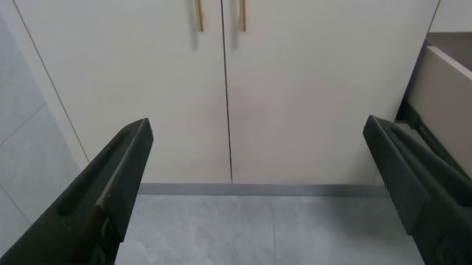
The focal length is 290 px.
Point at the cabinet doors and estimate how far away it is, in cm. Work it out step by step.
Position in the image: (310, 66)
Opposite edges: (227, 80), (408, 80)
Apparent size = 408 − 227 = 181 px
True size ≈ 40.3 cm
Depth = focal length × true size / apparent size = 290 × 40.3 / 181 = 64.6 cm
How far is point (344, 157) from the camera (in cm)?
78.5
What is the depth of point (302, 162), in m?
0.80
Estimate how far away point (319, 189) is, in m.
0.95
